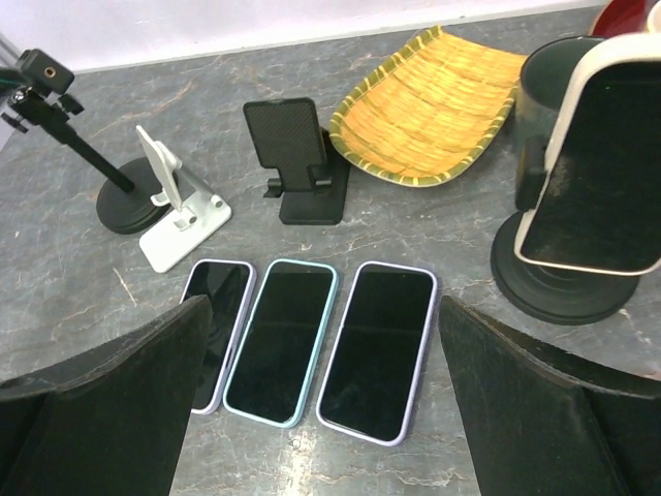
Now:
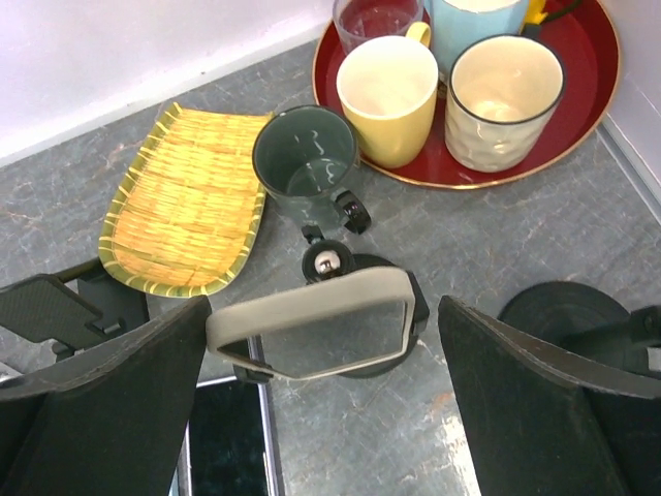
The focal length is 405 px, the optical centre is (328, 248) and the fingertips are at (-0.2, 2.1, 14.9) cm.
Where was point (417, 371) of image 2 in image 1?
[610, 338]
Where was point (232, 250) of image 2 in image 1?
[450, 160]
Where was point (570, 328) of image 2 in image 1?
out of view
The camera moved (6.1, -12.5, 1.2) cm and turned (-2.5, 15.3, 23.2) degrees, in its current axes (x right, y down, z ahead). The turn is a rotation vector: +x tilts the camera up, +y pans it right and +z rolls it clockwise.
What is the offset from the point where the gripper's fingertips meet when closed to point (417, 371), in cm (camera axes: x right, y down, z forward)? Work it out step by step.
Match in image 1: (610, 338)
Lens distortion: small
Corrected for the turn = (610, 338) rotated by (2.5, -15.3, -23.2) degrees = (480, 227)
Disparity in y = 227 - 371 = -144 px
Pixels from centre = 227 - 248 = -21 px
Depth = (focal length · move down - pixels from centre · move ahead) / disparity = (405 · (-12.5) - (-21) · 1.2) / (-144) = (-5062.5 - (-25.2)) / (-144) = -5037.3 / (-144) = 35.0 cm
Right of the camera = (x - centre x) · depth / focal length = (417 - 328) · 35.0 / 405 = 7.7 cm
Down from the camera = (y - centre y) · depth / focal length = (371 - 248) · 35.0 / 405 = 10.6 cm
From the fingertips = (right, down, depth) - fingertips = (7.7, 10.6, 35.0) - (-0.2, 2.1, 14.9) = (7.9, 8.5, 20.1) cm
Is that point where the fingertips would close? no
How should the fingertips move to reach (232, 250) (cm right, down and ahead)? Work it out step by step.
Match in image 1: (450, 160)
Lens distortion: small
Corrected for the turn = (450, 160) rotated by (2.5, -15.3, -23.2) degrees = (295, 126)
Disparity in y = 126 - 250 = -124 px
Pixels from centre = 126 - 248 = -122 px
Depth = (focal length · move down - pixels from centre · move ahead) / disparity = (405 · (-12.5) - (-122) · 1.2) / (-124) = (-5062.5 - (-146.4)) / (-124) = -4916.1 / (-124) = 39.6 cm
Right of the camera = (x - centre x) · depth / focal length = (232 - 328) · 39.6 / 405 = -9.4 cm
Down from the camera = (y - centre y) · depth / focal length = (250 - 248) · 39.6 / 405 = 0.2 cm
From the fingertips = (right, down, depth) - fingertips = (-9.4, 0.2, 39.6) - (-0.2, 2.1, 14.9) = (-9.2, -1.9, 24.7) cm
Is that point where the fingertips would close? no
